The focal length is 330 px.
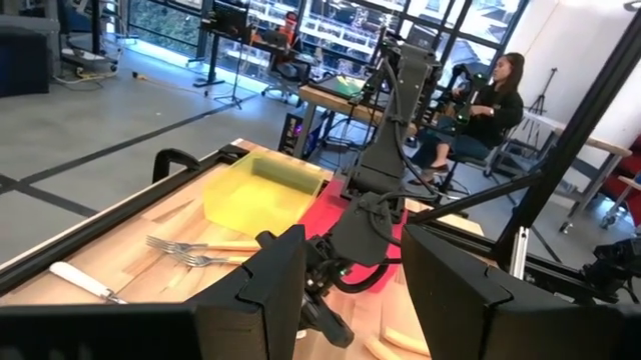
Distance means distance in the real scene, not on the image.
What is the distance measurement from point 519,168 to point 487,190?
4.150 meters

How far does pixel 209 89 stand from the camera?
420.2cm

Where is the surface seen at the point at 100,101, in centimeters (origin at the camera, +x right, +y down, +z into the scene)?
(-205.0, -75.1, 294.8)

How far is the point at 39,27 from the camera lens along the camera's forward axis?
2.738 m

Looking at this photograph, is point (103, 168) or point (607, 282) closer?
point (607, 282)

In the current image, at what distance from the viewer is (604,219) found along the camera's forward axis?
12.646 ft

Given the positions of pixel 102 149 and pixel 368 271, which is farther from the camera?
pixel 102 149

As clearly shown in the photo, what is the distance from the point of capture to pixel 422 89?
475 mm

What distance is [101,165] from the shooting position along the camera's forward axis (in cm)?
209.3

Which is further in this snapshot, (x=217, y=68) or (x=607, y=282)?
(x=217, y=68)

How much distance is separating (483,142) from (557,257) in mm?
1358

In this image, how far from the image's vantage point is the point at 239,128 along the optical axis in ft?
11.083

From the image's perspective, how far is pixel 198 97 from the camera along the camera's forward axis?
384.1 cm

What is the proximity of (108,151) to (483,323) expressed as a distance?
2.702 m

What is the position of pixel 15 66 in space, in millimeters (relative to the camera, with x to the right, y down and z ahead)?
(-2370, -898, 2471)

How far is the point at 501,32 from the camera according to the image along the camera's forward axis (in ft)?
14.116

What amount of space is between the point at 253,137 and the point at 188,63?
2282mm
